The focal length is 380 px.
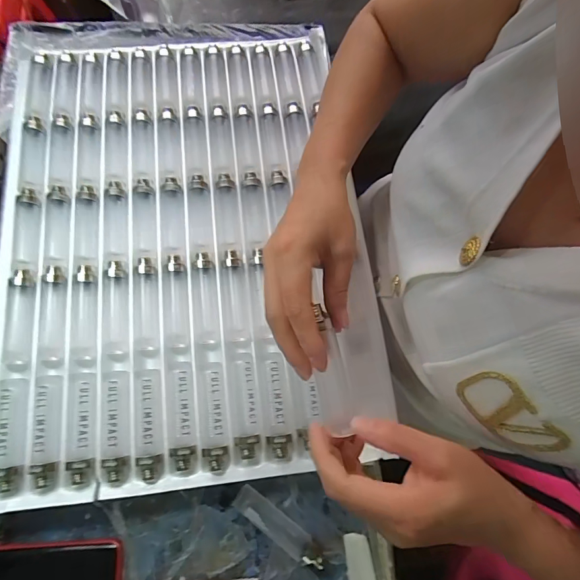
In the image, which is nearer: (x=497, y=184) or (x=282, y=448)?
(x=497, y=184)

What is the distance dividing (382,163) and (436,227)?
0.715 feet

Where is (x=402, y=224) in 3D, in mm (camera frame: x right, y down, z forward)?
(87, -52, 302)

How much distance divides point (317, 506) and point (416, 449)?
14.7cm

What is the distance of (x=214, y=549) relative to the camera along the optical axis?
319 millimetres

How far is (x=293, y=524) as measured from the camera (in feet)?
1.064

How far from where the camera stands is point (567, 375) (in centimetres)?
20.7

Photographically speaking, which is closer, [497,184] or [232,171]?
[497,184]

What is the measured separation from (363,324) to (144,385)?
20.3 cm

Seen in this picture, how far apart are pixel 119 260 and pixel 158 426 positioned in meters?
0.153

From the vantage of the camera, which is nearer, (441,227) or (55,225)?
(441,227)

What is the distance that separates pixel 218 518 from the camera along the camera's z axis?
1.065 feet

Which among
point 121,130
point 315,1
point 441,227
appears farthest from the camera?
point 315,1

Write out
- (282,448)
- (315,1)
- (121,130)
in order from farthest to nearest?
1. (315,1)
2. (121,130)
3. (282,448)

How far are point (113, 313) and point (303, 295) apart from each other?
0.634 ft

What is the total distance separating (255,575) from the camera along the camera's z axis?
0.317 metres

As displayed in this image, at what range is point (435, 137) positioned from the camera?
271mm

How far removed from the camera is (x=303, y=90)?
0.416 meters

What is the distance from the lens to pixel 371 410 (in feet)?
1.114

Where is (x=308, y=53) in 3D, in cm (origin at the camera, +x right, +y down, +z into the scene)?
(2.0, -27.0, 42.2)

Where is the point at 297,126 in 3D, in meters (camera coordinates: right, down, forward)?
(0.007, -0.177, 0.402)

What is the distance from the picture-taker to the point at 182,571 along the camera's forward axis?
0.311 meters

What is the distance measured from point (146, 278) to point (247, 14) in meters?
0.409
